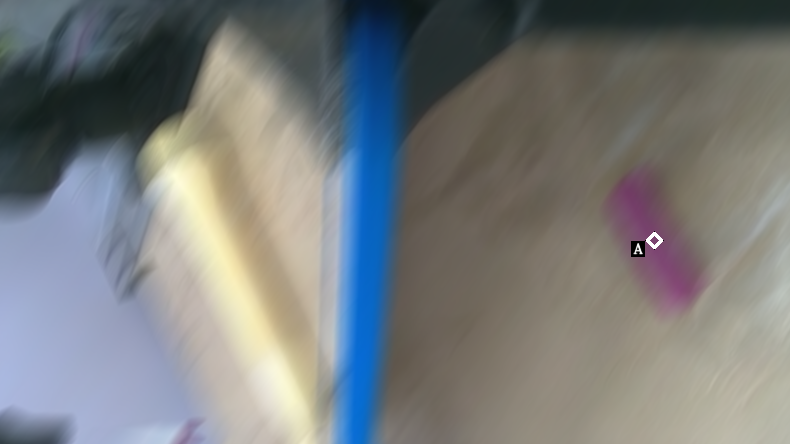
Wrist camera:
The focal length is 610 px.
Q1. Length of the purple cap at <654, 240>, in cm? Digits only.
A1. 4.2

